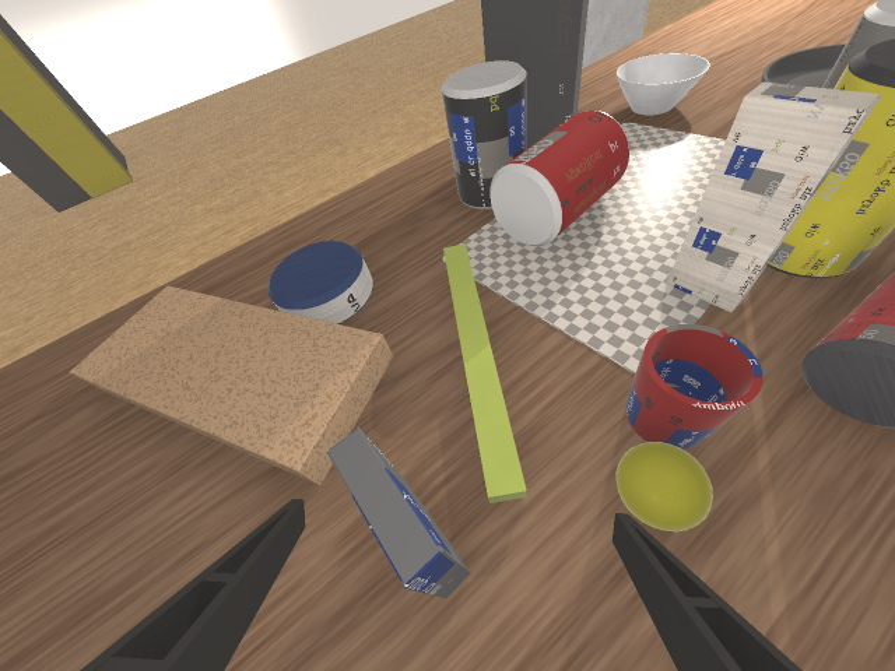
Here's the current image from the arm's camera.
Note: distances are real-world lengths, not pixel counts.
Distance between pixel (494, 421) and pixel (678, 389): 0.112 m
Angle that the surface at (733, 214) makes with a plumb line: 0 degrees
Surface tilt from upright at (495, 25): 0 degrees
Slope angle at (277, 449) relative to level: 0 degrees
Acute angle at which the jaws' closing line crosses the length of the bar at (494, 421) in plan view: 81 degrees
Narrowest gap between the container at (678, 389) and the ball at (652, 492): 0.007 m
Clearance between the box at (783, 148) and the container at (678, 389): 0.073 m
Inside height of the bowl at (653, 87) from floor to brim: 0.038 m
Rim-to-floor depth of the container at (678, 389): 0.049 m
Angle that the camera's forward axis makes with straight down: 40 degrees
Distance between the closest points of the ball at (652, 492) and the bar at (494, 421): 0.044 m
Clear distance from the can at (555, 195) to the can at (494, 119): 0.009 m
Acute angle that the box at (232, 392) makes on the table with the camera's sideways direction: 22 degrees
